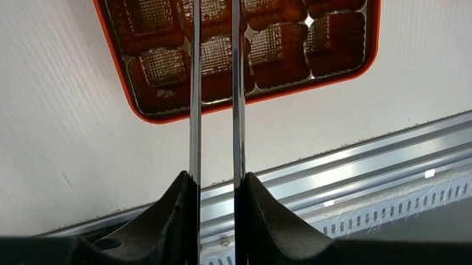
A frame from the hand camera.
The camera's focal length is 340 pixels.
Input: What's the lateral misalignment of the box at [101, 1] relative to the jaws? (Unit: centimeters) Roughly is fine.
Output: 7 centimeters left
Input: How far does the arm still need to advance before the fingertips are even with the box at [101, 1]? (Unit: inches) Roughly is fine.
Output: 4 inches
